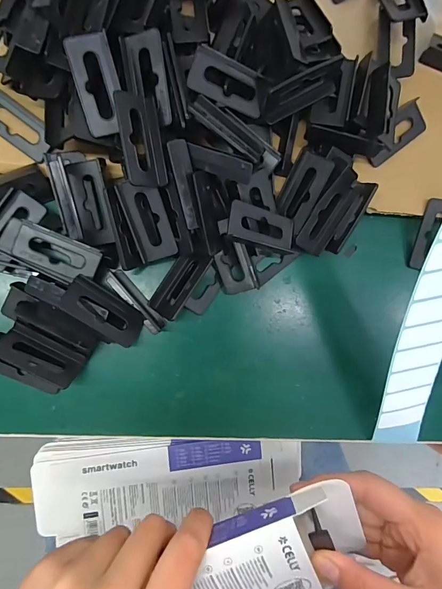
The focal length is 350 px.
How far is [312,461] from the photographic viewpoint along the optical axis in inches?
15.44

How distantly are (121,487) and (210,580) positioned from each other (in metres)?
0.160

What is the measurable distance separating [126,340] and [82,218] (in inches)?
3.03

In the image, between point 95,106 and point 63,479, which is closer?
point 95,106

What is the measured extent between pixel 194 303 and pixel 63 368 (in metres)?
0.087

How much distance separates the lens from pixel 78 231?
20.9 centimetres

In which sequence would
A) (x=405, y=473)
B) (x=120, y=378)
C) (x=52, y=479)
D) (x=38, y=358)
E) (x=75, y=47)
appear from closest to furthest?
(x=75, y=47) < (x=38, y=358) < (x=120, y=378) < (x=52, y=479) < (x=405, y=473)

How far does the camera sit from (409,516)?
199 millimetres

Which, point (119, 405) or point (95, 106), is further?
point (119, 405)

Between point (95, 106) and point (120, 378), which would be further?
point (120, 378)

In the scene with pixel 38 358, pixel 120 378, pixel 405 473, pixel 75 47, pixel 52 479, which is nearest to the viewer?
pixel 75 47

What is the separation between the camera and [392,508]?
204 mm

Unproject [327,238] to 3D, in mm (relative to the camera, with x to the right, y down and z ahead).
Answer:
(70, -36, 230)

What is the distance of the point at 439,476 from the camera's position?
1014 millimetres

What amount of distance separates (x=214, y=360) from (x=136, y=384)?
53mm

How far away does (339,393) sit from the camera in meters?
0.243

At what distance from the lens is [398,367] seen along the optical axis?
0.196 meters

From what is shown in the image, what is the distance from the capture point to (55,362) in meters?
0.207

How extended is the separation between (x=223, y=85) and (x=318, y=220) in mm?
97

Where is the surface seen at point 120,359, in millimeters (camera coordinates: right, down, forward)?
(-66, 42, 229)

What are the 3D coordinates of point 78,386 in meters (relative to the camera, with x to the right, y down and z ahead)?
(-0.090, 0.059, 0.223)

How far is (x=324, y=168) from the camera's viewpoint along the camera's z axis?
0.206 meters

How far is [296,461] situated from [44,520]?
23.7 centimetres
